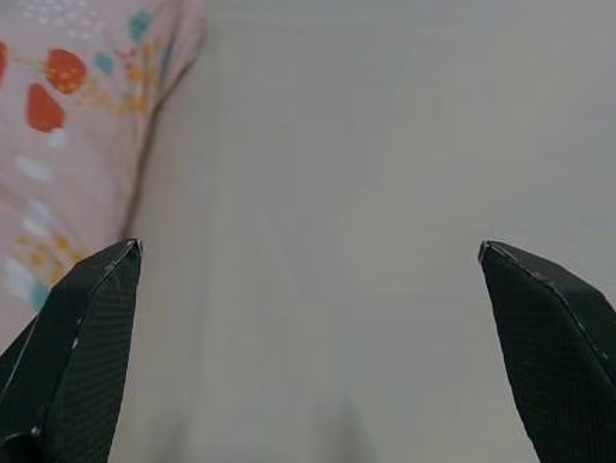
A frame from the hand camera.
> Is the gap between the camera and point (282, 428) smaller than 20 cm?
nope
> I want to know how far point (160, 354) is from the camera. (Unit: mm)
325 mm
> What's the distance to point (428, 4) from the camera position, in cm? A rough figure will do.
48 cm
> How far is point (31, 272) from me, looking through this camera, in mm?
277 mm
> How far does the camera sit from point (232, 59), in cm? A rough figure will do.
50 cm
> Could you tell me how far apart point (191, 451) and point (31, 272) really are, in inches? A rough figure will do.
5 in
